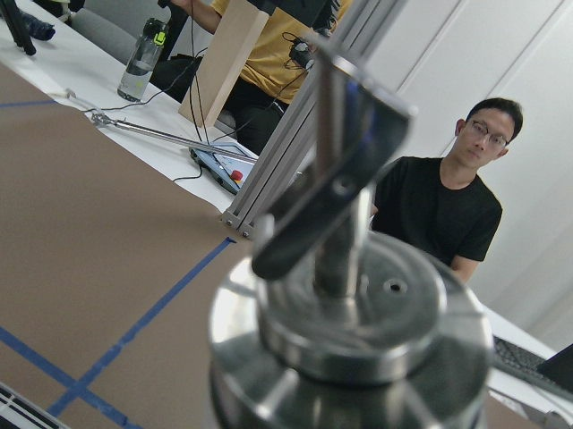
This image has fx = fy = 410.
Q1. Is it the spout near (350, 179) or the person near (448, 215) that's farther from the camera?
A1. the person

Q2. From this vantage point, how far off is pixel (260, 367)?
A2. 135 millimeters

Q3. Compute the depth of pixel (218, 185) in camera coordinates.
A3. 1042 millimeters

Q4. In the actual world, the spout near (350, 179) is how far from the person near (448, 215)?
A4. 1510 millimeters

Q5. i need the depth for pixel (318, 313)
A5. 138 millimeters

Q6. Of the two, pixel (106, 142) and pixel (529, 354), which one is farther back?
A6. pixel (529, 354)

